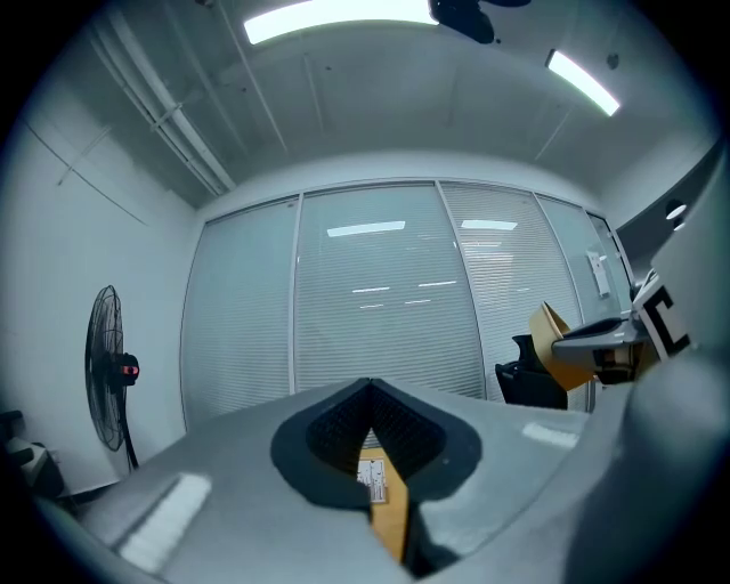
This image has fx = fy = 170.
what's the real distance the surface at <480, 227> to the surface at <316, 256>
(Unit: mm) about 1123 mm
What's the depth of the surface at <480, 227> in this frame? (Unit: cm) about 102.1 cm
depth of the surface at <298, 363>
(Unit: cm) about 86.4 cm
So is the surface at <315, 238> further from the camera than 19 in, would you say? yes
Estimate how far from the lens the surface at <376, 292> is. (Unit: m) about 0.943 m
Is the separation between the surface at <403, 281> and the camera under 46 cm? no
